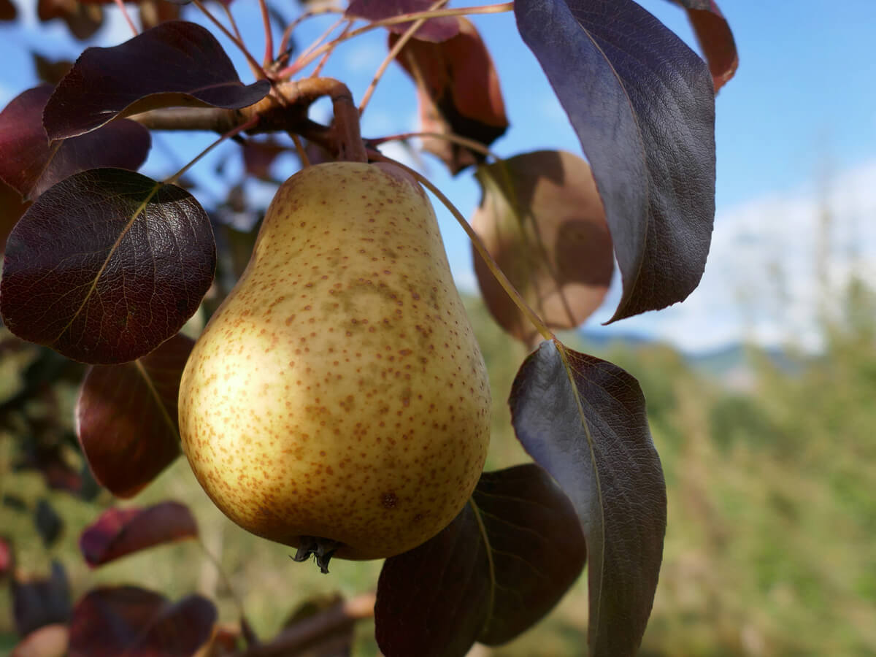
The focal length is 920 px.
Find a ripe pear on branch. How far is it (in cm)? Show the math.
Position in the image: (342, 373)
Edge pixels: (325, 569), (355, 163)
Span in the image = √((355 − 325)² + (569 − 163)²) = 407 px
True span ≈ 9.5 cm
Distance = focal length × true span / span in the image = 920 × 9.5 / 407 = 21.5 cm
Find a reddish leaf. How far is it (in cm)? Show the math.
Position in the image: (139, 88)
Edge pixels: (50, 100), (266, 80)
Span in the image = √((266 − 50)² + (100 − 80)²) = 217 px
True span ≈ 5.5 cm
Distance = focal length × true span / span in the image = 920 × 5.5 / 217 = 23.3 cm
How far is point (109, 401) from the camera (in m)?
0.308
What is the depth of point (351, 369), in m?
0.207
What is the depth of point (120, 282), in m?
0.233
